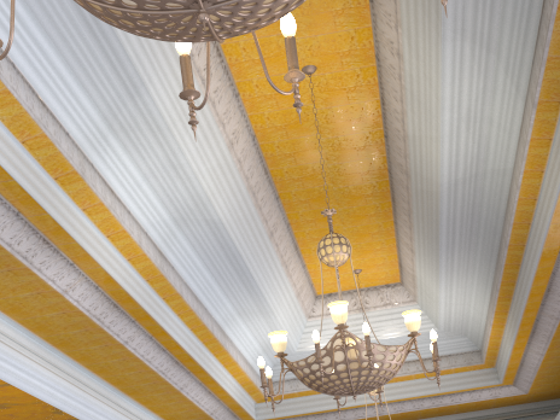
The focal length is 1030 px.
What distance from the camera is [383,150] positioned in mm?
7936

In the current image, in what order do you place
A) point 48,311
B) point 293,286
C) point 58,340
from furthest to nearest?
point 293,286, point 58,340, point 48,311

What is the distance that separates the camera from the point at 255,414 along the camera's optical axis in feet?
37.8

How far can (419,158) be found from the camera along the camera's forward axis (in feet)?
24.2

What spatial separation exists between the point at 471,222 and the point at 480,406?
14.6 ft

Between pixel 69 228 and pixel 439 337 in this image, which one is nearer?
pixel 69 228

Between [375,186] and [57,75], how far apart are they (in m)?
3.66

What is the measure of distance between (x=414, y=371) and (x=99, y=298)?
206 inches

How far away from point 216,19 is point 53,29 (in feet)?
9.72

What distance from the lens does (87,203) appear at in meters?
6.13

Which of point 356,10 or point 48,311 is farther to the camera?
point 48,311

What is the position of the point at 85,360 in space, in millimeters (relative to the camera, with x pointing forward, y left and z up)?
(8014, 1499, -1149)

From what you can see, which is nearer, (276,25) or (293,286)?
(276,25)

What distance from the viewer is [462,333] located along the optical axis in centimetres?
1113

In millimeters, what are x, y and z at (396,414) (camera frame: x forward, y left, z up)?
(11683, -1330, -2312)

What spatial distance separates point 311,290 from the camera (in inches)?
421

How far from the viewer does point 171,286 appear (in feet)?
25.1

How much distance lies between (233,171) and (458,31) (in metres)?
2.26

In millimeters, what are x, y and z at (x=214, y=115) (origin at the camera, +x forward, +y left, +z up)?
(6720, 396, 550)

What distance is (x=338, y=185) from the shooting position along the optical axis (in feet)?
27.7

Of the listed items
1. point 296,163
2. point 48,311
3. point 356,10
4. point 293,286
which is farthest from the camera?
point 293,286

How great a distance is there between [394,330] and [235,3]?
29.3 ft

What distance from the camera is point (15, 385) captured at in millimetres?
6322
